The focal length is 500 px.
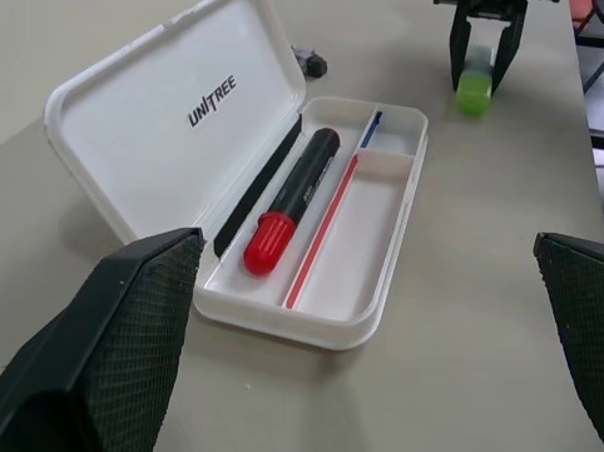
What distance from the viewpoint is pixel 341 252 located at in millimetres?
236

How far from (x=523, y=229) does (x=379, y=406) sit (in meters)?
0.126

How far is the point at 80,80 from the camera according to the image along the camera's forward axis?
0.176m

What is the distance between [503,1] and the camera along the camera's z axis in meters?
0.330

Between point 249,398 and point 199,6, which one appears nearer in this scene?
point 249,398

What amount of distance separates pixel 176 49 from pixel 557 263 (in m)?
0.190

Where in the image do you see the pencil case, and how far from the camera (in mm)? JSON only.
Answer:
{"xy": [207, 127], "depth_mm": 240}

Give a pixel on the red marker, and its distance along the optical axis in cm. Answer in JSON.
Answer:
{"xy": [292, 199], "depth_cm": 25.1}

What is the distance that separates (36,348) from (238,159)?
20.1 centimetres

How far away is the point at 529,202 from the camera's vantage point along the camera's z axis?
26.3 cm

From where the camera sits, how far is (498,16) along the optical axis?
13.35 inches

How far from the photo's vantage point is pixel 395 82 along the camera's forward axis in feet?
1.224

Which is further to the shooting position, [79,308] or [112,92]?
[112,92]

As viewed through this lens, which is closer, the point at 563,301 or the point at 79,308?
the point at 79,308

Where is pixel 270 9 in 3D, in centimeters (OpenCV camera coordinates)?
(-1.9, -12.7, 28.8)

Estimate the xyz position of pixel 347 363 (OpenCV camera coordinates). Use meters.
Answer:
(0.018, 0.054, 0.194)

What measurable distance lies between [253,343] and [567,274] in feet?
0.461

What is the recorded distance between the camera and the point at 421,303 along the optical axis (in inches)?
8.35

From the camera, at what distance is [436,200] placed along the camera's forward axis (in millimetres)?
266
